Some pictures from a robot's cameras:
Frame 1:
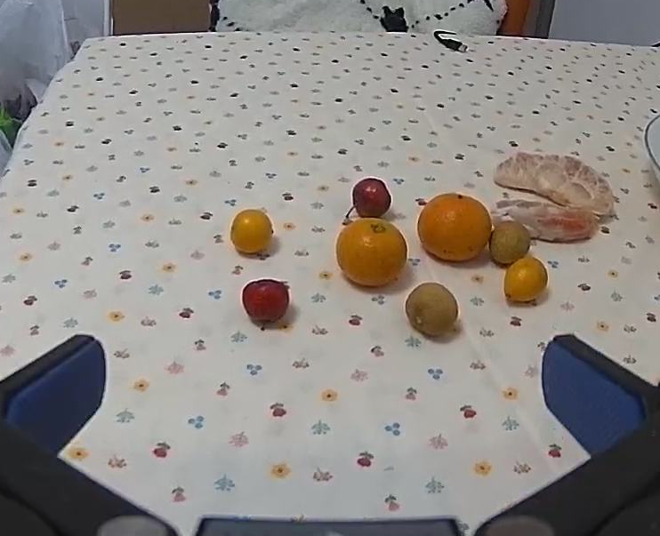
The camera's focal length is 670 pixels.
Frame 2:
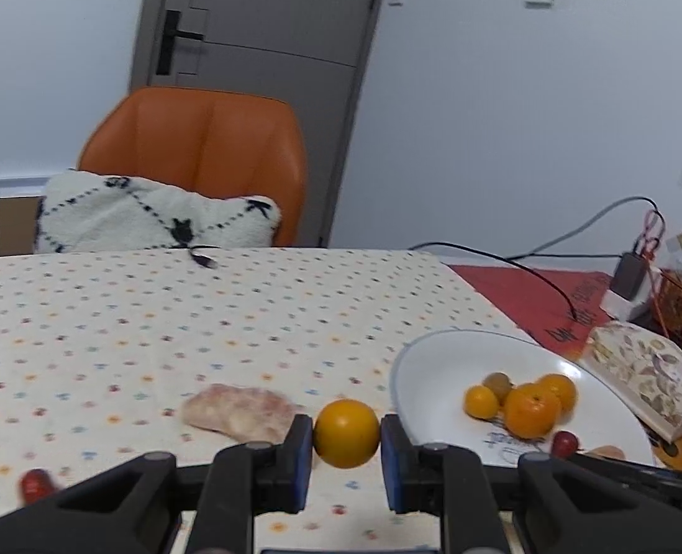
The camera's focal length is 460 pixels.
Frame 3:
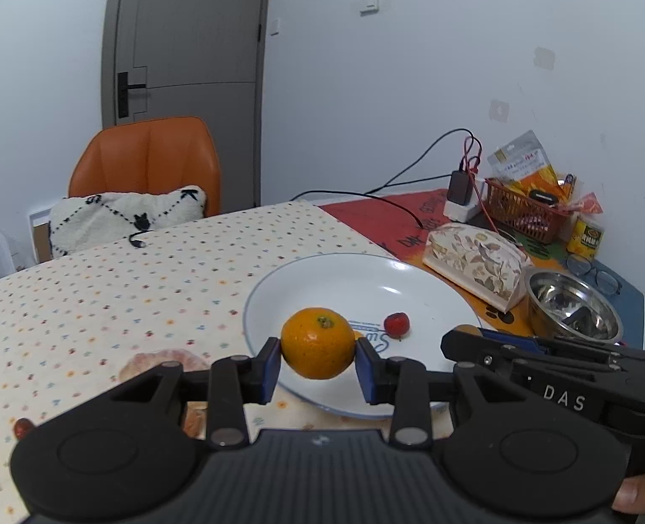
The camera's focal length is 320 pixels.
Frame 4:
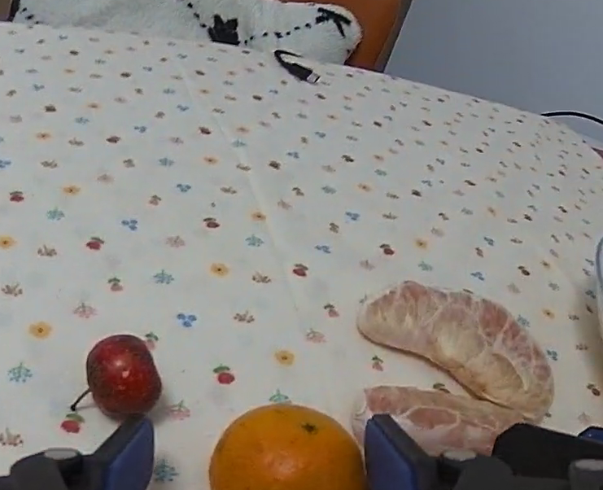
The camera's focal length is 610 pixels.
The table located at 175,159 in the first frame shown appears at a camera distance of 0.465 m.
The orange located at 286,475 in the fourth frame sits 0.151 m from the camera.
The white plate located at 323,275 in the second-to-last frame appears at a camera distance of 0.333 m.
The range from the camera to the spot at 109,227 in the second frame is 0.760 m.
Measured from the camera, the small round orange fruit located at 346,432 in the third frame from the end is 0.136 m away.
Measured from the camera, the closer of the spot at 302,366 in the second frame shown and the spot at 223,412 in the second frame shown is the spot at 223,412 in the second frame shown.
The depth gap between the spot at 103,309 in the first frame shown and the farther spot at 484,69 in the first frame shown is 0.291 m.
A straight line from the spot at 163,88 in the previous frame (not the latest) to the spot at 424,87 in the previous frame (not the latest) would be 1.261 m long.
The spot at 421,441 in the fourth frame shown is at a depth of 0.189 m.
